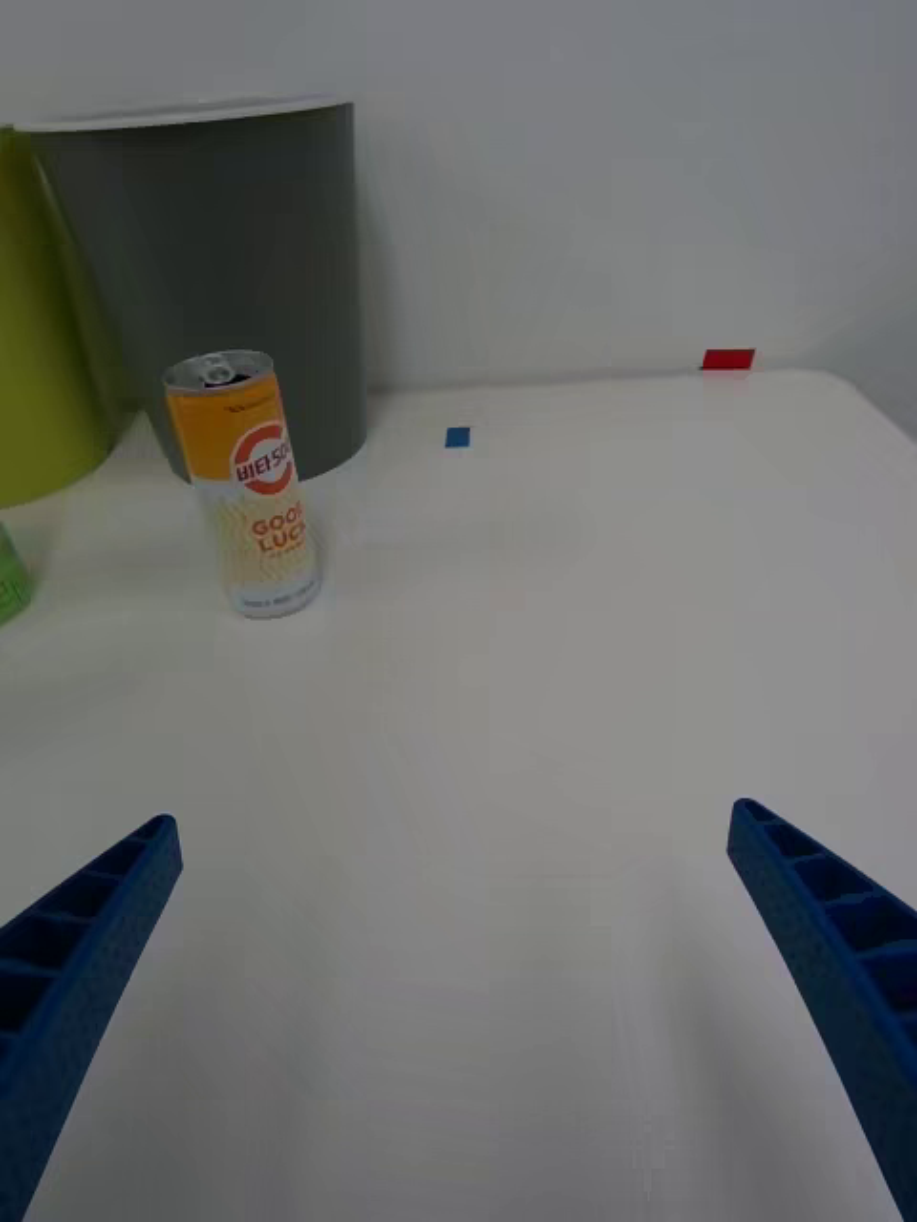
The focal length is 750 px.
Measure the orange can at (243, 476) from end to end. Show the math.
True size: about 13.9 cm
Edge pixels: (213, 354), (278, 615)
Size in the image = sqrt((278 - 213)^2 + (615 - 354)^2) = 269 px
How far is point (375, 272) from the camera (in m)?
0.618
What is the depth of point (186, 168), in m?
0.400
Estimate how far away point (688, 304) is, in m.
0.635
